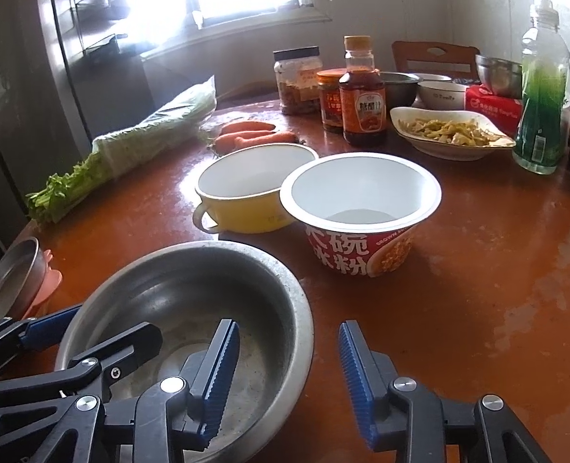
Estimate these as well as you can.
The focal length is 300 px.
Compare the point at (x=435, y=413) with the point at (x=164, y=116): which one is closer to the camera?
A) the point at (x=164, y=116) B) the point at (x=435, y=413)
B)
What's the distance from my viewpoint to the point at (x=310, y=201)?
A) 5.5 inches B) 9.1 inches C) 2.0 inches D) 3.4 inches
B)
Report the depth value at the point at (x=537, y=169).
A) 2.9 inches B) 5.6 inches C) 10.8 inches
C)
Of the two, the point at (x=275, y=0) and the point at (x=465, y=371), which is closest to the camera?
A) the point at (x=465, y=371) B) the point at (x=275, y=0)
A)
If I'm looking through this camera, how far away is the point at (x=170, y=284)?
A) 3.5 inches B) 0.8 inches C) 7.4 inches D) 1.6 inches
C)
